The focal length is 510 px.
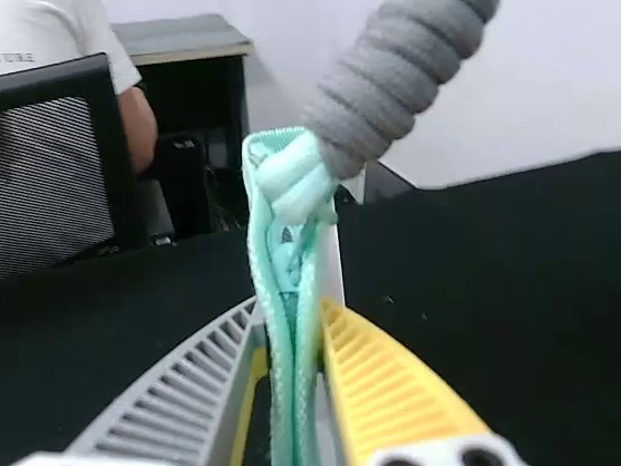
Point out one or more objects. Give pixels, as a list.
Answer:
- black mesh office chair (32,180)

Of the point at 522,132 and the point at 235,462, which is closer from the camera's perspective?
the point at 235,462

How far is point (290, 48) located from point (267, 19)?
127 millimetres

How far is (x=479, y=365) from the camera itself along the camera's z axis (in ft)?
1.12

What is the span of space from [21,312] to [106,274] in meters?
0.07

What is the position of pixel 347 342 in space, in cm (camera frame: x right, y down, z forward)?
(0.8, 2.4, 11.3)

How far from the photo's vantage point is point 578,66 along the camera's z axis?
84.7cm

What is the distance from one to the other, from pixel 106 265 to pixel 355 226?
220mm

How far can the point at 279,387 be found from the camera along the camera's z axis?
11.8 centimetres

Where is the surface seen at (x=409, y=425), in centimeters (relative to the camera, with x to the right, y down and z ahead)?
(1.7, 3.3, 8.8)

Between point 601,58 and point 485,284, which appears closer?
point 485,284

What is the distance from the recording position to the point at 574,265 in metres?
0.42

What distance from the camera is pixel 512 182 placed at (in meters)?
0.52

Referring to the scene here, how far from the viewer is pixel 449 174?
4.156 feet

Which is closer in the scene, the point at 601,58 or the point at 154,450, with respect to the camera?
the point at 154,450

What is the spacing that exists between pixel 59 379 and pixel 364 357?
30.4cm

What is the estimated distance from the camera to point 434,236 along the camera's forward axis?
453 mm

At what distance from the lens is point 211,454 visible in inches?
3.30
